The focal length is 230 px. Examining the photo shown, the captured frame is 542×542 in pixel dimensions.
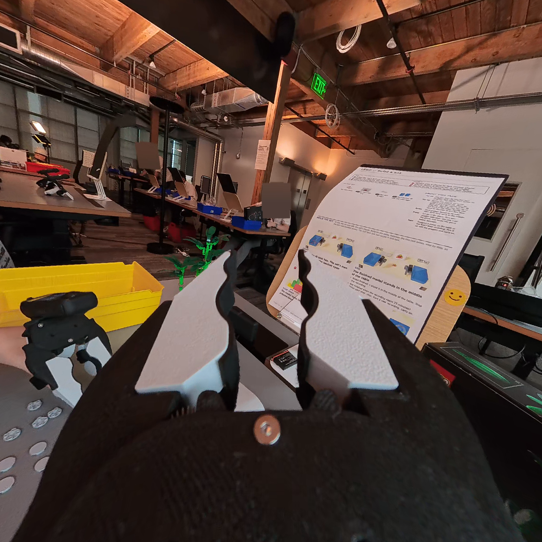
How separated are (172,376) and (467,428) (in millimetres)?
76

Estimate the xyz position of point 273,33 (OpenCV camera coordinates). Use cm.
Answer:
(2.7, -305.9, 292.5)

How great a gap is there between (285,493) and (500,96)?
474.0 centimetres

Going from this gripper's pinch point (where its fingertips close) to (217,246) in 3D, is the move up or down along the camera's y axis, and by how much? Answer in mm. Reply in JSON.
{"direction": "up", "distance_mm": 363}

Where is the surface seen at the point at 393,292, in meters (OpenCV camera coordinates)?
(0.209, 0.036, 0.387)

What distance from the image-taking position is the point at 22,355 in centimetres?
32.5

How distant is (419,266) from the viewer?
1.222 ft

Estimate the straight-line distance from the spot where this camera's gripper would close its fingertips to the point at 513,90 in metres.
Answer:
4.968

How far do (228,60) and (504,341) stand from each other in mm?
3634

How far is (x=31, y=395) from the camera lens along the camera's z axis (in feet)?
1.200

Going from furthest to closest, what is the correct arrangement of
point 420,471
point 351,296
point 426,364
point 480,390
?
point 480,390 > point 351,296 > point 426,364 > point 420,471

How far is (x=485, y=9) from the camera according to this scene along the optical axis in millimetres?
2445

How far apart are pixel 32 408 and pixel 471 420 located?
56.5cm

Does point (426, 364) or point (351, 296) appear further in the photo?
point (351, 296)

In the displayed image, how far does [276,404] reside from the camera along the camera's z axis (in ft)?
1.457

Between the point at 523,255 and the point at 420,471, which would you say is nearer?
the point at 420,471

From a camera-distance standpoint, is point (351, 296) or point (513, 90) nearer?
point (351, 296)

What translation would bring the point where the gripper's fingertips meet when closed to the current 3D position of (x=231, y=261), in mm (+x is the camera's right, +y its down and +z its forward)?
(-20, 8, -32)

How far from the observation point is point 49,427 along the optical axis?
0.328 metres

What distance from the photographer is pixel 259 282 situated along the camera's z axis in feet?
9.101

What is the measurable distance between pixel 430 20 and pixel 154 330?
4438 mm

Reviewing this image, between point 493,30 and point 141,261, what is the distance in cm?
506.3

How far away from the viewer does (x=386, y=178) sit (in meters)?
0.511

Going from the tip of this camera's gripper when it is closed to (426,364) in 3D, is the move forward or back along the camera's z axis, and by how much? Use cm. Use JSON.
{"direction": "back", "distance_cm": 8.5}

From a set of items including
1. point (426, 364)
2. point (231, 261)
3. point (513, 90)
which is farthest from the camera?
point (513, 90)

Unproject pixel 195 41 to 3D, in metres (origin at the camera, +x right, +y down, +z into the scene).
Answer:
(-0.786, -2.403, 2.376)

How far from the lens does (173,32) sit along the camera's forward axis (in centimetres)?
222.3
